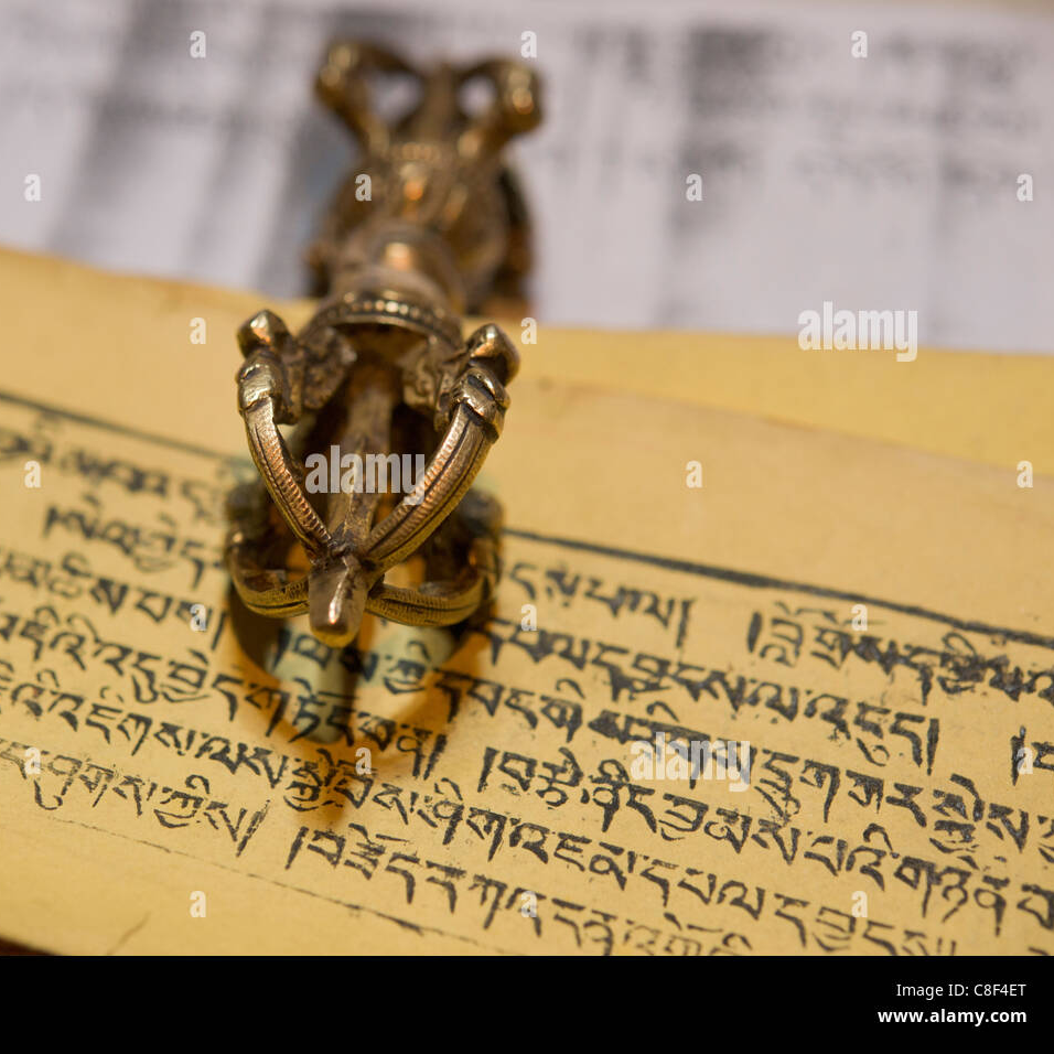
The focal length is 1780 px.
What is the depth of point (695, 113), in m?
0.324
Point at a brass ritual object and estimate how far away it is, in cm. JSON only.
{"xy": [389, 362], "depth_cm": 24.9}
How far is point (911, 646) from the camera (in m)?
0.246
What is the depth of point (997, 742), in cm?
23.7
